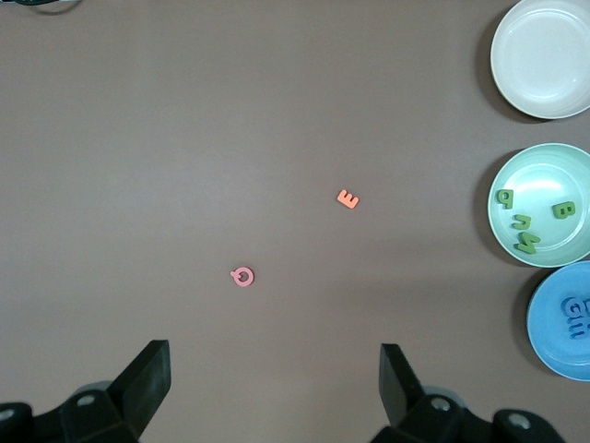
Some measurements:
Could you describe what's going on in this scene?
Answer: Three round dishes in white, light green and blue are lined up along the right side, with green letters in the green one and blue letters in the blue one. An orange letter and a pink letter lie loose near the middle. Two dark gripper fingers reach in from the bottom edge.
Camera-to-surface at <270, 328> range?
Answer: 60.8 centimeters
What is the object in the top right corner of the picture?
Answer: A white plate
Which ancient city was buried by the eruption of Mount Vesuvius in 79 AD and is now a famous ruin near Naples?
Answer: The Roman city of Pompeii was buried by that eruption.
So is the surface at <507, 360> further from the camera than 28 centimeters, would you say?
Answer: yes
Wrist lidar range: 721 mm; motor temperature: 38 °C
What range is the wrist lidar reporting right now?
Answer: The wrist lidar is reporting 721 mm.
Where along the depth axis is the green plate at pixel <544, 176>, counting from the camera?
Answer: 58.2 centimeters
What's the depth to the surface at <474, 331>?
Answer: 60.0 centimeters
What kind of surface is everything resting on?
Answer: A plain, smooth greyish-brown surface
